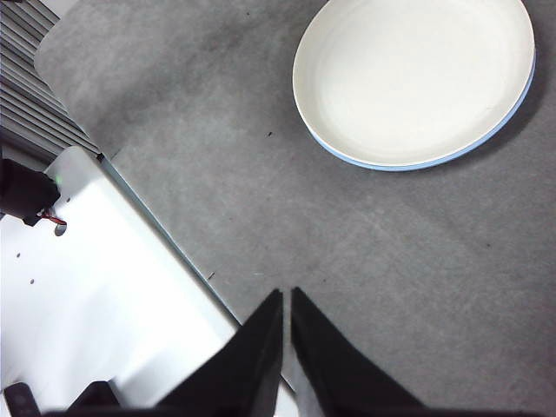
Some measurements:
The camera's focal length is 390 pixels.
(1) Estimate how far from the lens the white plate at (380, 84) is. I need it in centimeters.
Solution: 37.2 centimetres.
